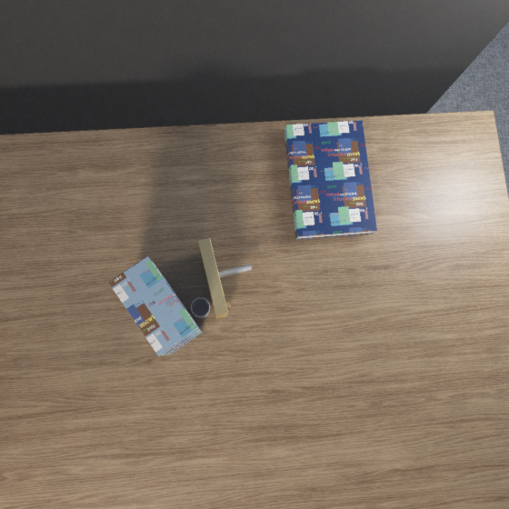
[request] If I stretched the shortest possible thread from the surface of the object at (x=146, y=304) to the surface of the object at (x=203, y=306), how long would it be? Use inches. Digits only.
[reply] 0.2
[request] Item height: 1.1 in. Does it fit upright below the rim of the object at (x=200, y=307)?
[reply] Yes
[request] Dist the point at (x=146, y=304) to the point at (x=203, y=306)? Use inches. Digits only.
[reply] 9.2
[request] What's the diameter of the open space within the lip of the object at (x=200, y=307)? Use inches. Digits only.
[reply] 1.2
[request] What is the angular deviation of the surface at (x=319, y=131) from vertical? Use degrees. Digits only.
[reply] 90
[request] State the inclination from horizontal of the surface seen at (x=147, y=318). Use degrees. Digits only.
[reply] 0
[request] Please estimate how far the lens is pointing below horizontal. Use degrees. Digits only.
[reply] 79
